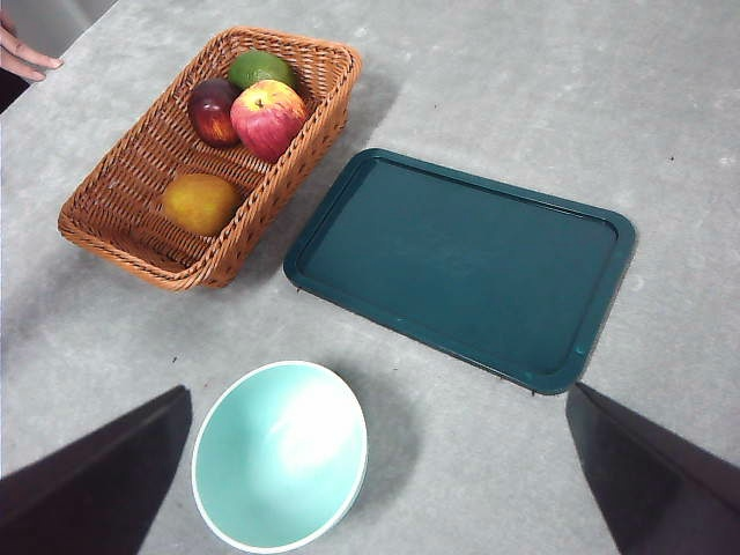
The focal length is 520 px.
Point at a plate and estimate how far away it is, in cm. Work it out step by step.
Pixel: (463, 260)
Edges: (328, 192), (606, 317)
Size in the image = √((606 - 328)² + (317 - 192)²) = 305 px
Real size ≈ 27.1 cm
Distance = focal length × real size / size in the image = 520 × 27.1 / 305 = 46.2 cm
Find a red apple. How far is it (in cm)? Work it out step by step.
Pixel: (268, 116)
Edges: (245, 145), (289, 86)
Size in the image = √((289 - 245)² + (145 - 86)²) = 74 px
Real size ≈ 7.0 cm
Distance = focal length × real size / size in the image = 520 × 7.0 / 74 = 49.2 cm
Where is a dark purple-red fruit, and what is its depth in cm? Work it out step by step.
Pixel: (211, 110)
Edges: (211, 146), (214, 79)
Size in the image = √((214 - 211)² + (146 - 79)²) = 67 px
Real size ≈ 6.6 cm
Distance = focal length × real size / size in the image = 520 × 6.6 / 67 = 51.2 cm
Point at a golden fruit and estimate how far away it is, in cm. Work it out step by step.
Pixel: (199, 202)
Edges: (185, 230), (212, 175)
Size in the image = √((212 - 185)² + (230 - 175)²) = 61 px
Real size ≈ 5.8 cm
Distance = focal length × real size / size in the image = 520 × 5.8 / 61 = 49.4 cm
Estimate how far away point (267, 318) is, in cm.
45.8
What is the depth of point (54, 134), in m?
0.662
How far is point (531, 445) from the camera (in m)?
0.359
